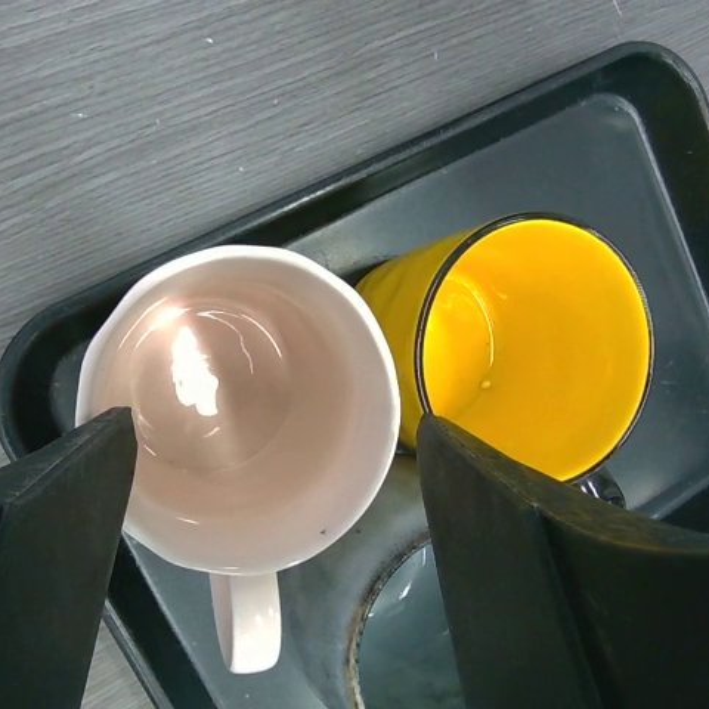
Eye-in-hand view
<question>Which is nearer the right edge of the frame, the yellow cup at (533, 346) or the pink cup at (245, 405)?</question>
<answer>the yellow cup</answer>
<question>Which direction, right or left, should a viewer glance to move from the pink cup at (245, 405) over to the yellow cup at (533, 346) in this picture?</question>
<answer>right</answer>
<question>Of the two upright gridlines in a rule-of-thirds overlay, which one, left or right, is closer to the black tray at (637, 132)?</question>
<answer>right</answer>
